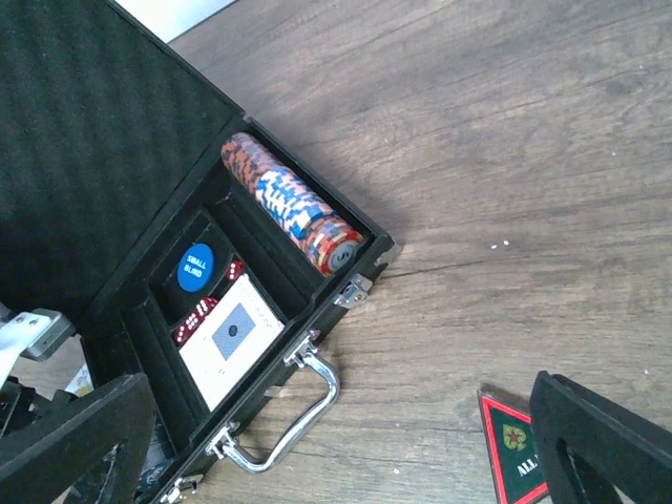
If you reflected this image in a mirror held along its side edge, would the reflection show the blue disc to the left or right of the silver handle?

right

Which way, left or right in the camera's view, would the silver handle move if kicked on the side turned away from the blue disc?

left

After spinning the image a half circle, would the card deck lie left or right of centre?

right

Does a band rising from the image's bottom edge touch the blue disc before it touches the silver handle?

no

